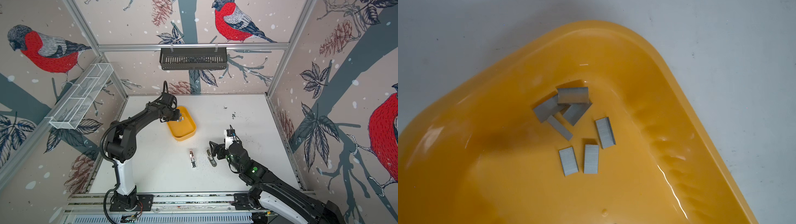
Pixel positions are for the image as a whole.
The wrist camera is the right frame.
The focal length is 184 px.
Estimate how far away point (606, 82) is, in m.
0.164
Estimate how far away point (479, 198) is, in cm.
13.6
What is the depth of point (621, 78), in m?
0.155
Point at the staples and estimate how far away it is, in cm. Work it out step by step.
Location: (568, 165)
Endpoints: (565, 148), (571, 173)
Size in the image = √((571 - 565)² + (173 - 148)²) = 26 px
Physical size ≈ 2.1 cm
Distance from the camera = focal length × physical size / size in the image = 184 × 2.1 / 26 = 14.9 cm
